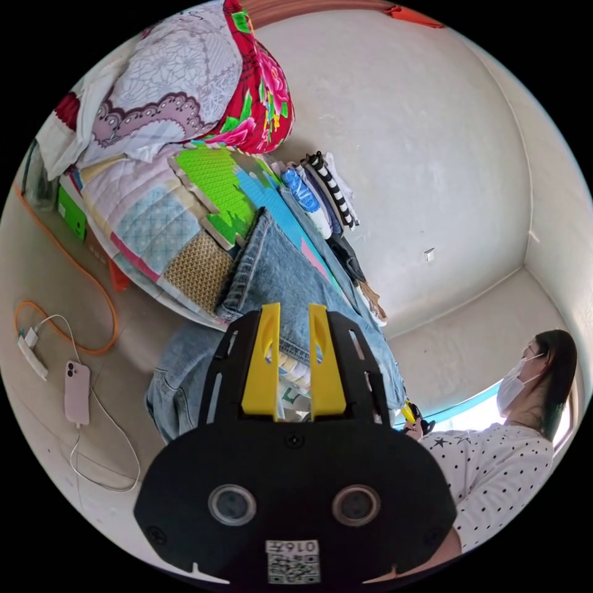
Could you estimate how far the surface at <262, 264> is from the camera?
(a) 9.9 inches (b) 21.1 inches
a
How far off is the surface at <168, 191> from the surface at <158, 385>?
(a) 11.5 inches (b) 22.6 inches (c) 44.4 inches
a
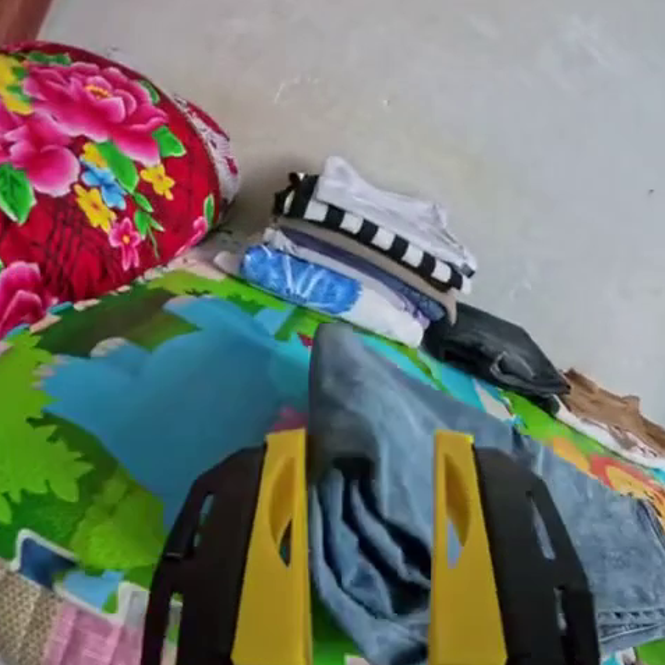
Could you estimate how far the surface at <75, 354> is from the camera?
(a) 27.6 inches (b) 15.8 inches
b
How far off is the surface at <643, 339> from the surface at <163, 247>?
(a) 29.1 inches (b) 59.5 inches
b
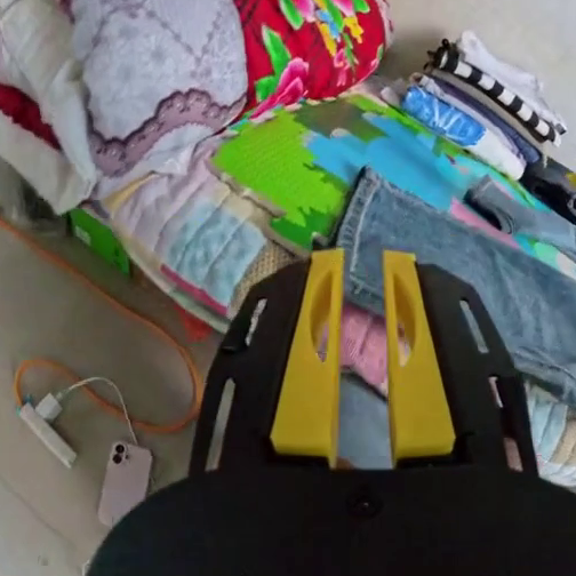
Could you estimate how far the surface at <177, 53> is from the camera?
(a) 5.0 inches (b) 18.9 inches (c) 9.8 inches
c
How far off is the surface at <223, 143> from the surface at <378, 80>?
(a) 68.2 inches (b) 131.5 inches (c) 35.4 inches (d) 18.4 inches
c
